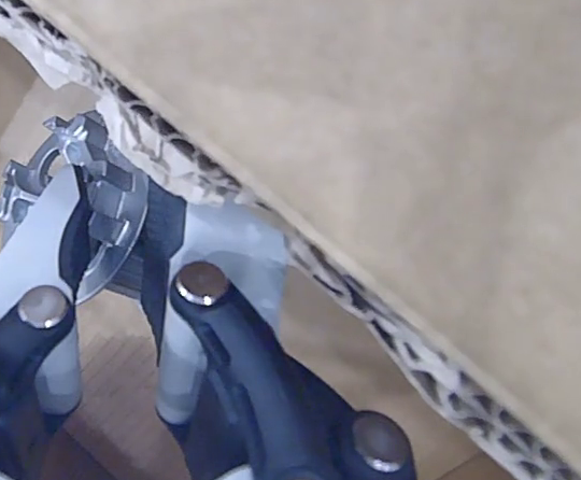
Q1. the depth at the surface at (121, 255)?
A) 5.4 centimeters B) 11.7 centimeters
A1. B)

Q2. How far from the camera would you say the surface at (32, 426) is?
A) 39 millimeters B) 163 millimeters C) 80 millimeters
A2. C)

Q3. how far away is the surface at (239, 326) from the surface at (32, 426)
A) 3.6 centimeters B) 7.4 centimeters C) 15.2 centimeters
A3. A)

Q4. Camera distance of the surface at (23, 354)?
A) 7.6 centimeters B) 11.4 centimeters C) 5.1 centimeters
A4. A)

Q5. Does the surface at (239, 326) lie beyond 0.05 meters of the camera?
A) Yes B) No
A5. A)

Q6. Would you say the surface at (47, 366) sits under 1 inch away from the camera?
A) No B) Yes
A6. A)

